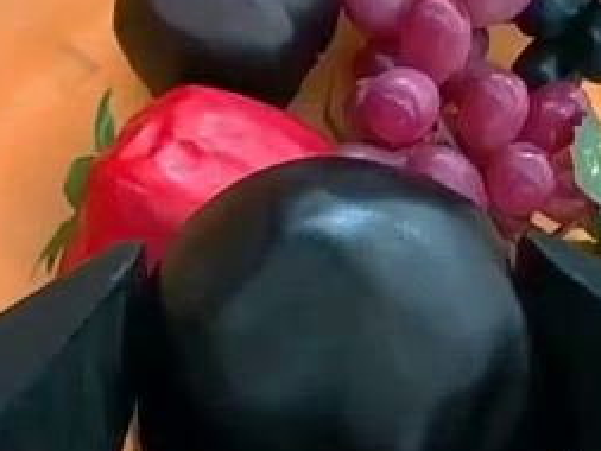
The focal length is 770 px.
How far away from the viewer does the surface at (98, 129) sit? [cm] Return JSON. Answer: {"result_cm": 20.4}
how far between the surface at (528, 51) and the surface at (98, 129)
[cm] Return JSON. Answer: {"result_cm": 11.7}
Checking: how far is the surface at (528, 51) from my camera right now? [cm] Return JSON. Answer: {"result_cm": 20.4}
